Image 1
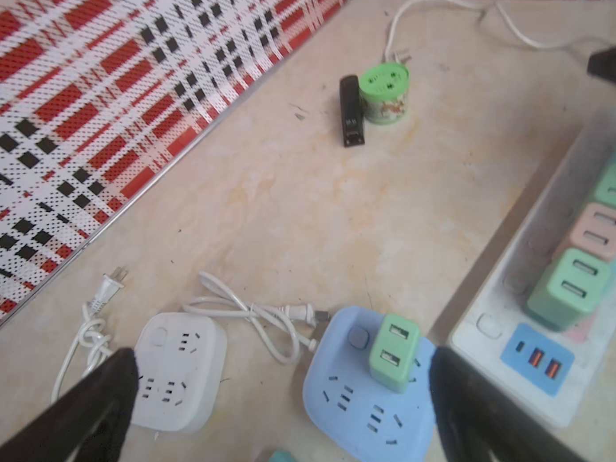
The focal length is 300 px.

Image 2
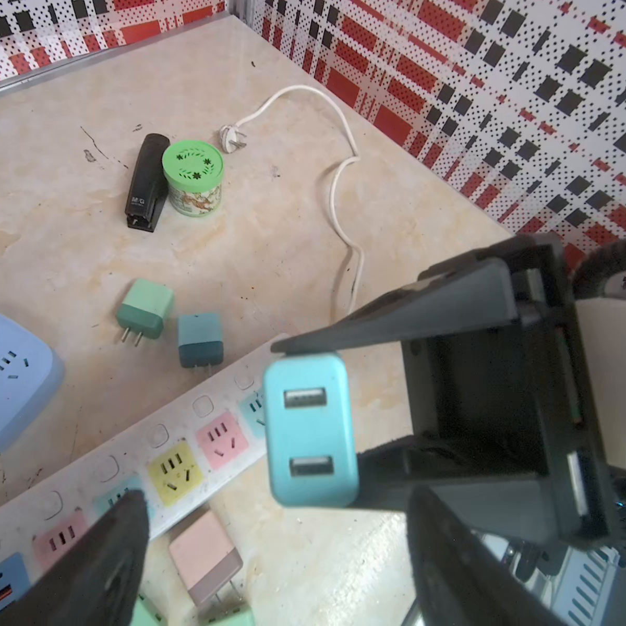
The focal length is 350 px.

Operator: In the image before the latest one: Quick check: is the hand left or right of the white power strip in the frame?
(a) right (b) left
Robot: a
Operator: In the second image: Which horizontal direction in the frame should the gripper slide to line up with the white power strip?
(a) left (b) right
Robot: a
